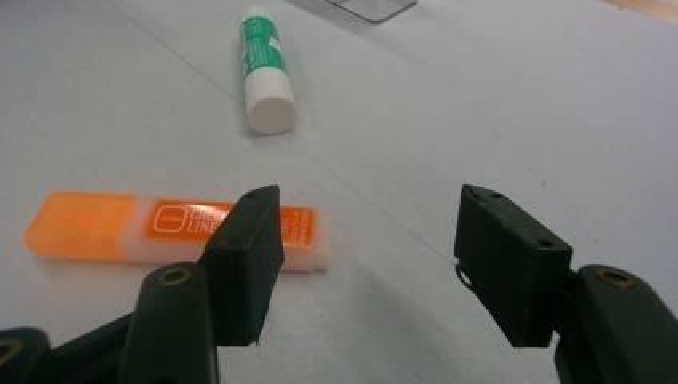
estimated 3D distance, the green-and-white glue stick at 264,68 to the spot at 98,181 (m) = 0.100
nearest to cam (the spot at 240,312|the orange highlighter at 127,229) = spot at 240,312
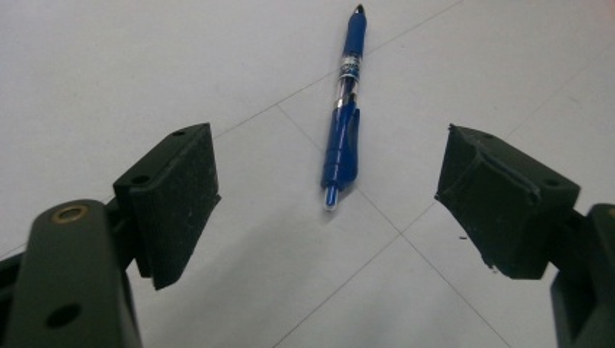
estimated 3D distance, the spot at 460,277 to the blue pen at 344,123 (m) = 0.086
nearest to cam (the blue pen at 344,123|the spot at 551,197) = spot at 551,197
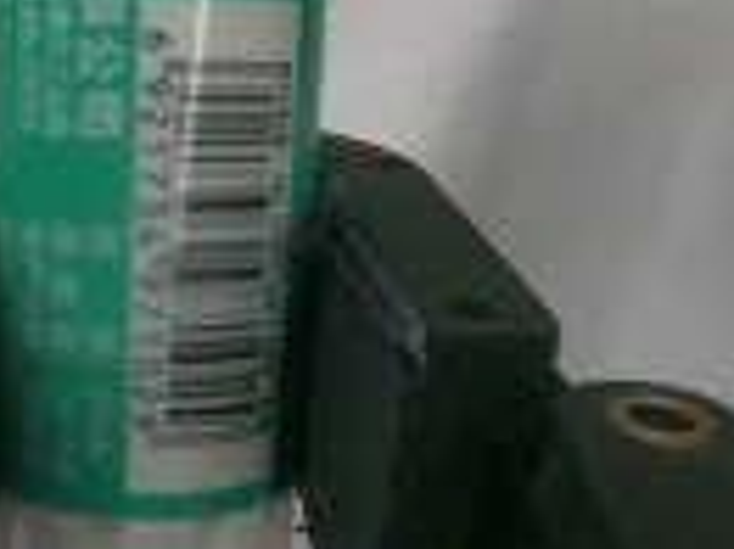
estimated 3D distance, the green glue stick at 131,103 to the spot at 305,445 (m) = 0.032
